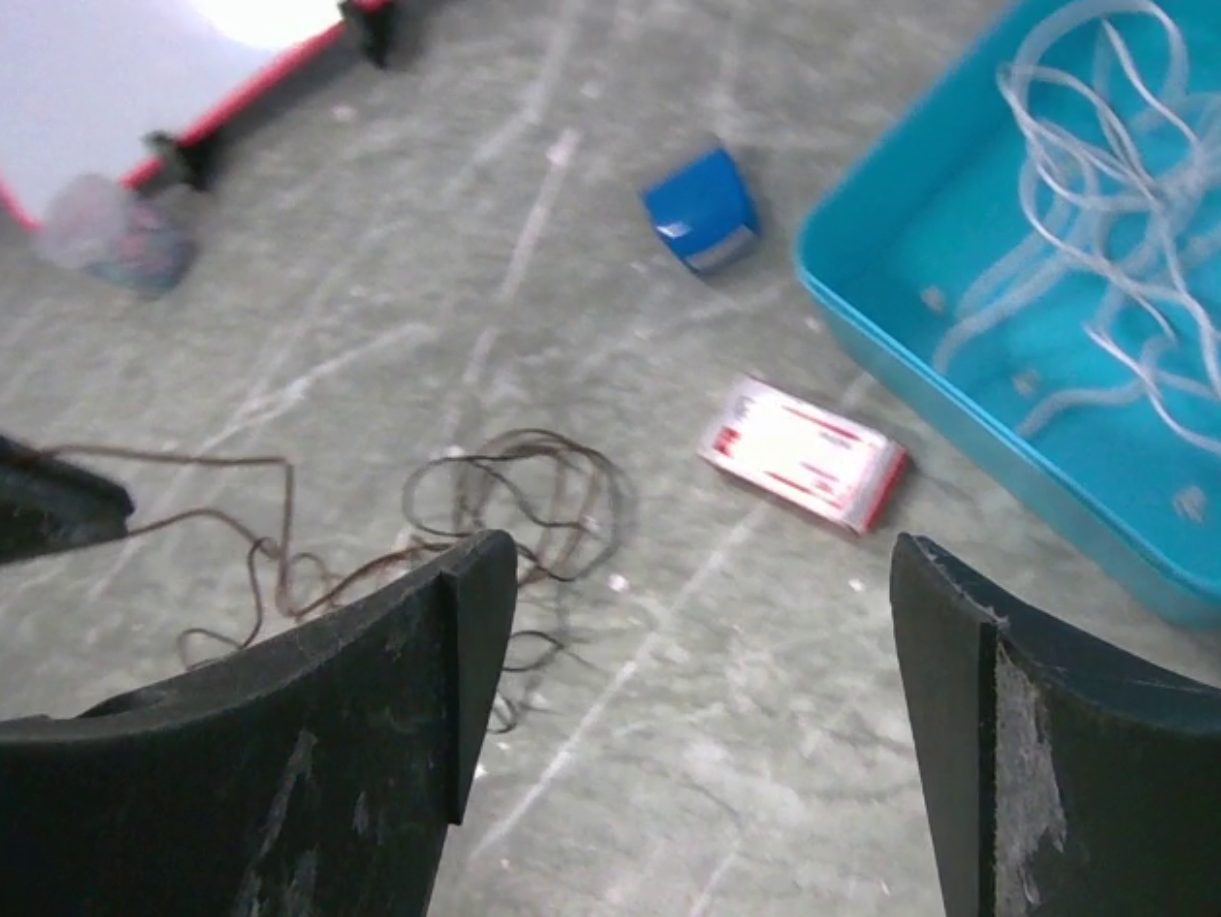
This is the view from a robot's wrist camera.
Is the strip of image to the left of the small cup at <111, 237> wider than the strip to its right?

no

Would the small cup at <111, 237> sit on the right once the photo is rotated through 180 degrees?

yes

